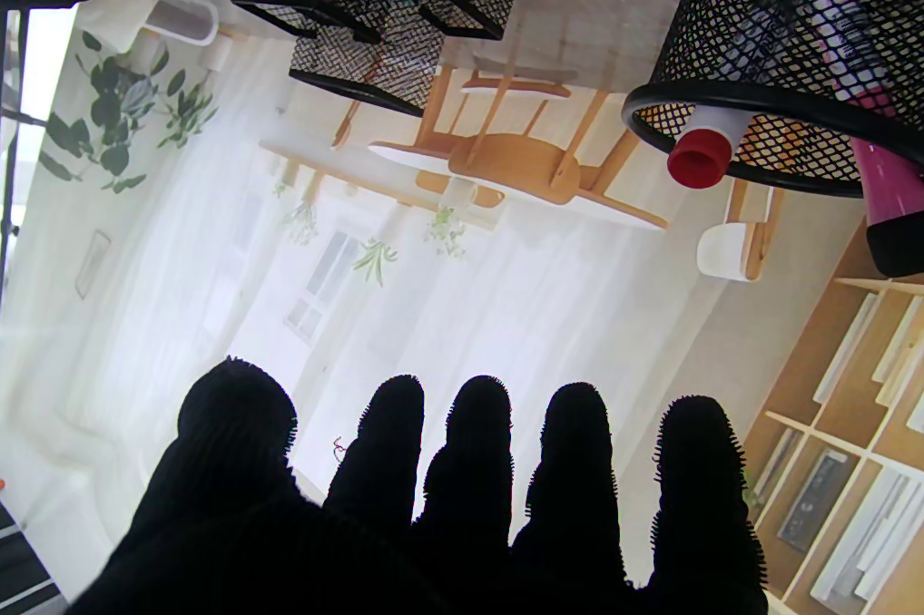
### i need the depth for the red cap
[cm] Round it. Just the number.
12

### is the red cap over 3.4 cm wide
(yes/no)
no

